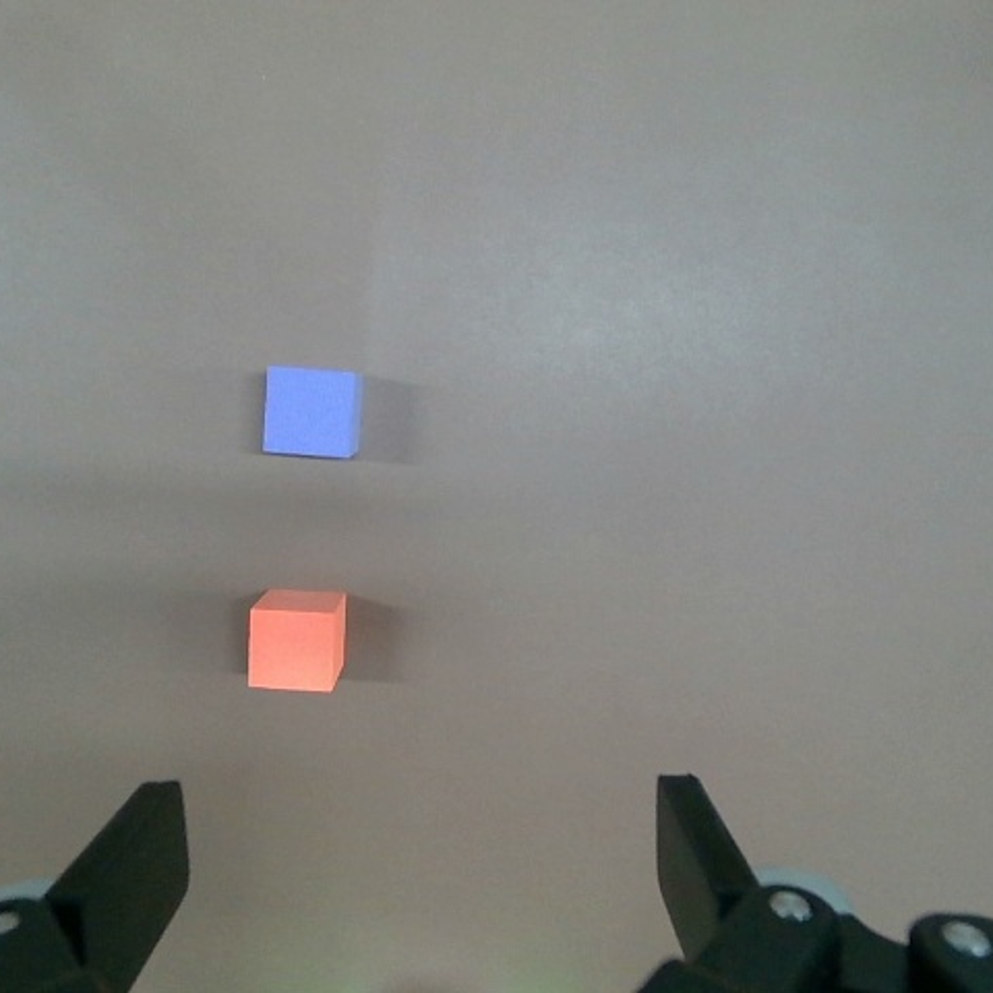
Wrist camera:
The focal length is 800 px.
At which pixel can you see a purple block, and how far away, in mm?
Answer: (311, 408), 557 mm
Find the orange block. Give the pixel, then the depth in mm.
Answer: (296, 638), 585 mm
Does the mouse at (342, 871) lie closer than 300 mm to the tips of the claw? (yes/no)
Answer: Not in frame.
